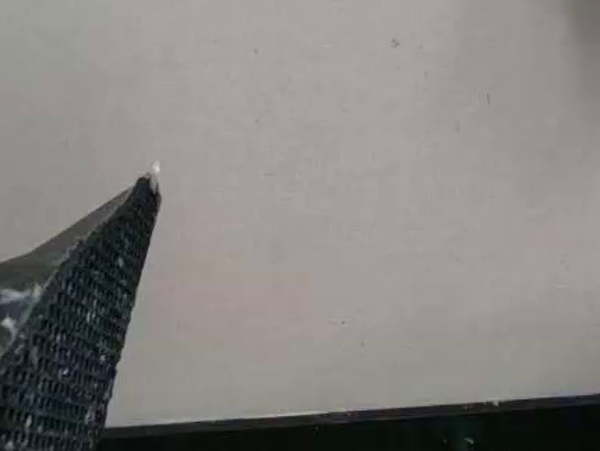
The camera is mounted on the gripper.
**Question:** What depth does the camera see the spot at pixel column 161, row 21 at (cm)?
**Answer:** 53.8

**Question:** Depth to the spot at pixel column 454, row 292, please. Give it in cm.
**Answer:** 61.8

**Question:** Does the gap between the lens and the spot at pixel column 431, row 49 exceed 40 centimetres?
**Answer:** yep

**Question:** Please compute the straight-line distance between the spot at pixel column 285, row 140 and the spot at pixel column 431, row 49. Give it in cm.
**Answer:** 13.4

